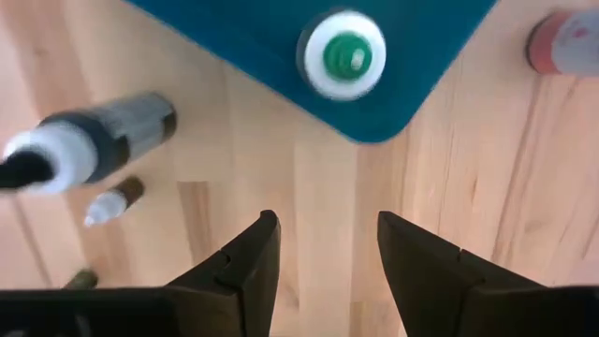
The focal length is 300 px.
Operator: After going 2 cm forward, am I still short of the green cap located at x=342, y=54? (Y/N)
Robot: N
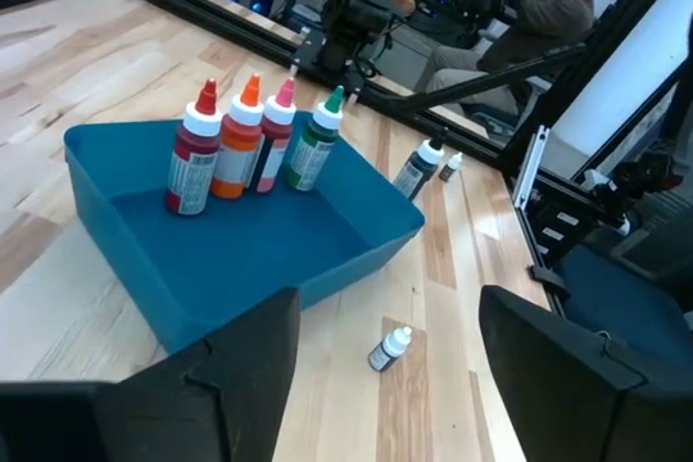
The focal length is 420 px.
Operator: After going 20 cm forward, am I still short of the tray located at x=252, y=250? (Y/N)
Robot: Y
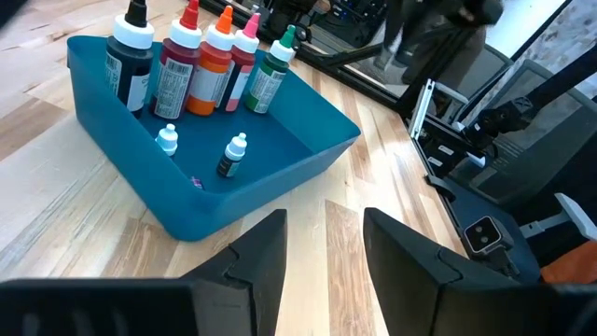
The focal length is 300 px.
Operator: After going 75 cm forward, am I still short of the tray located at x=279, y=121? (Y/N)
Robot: N
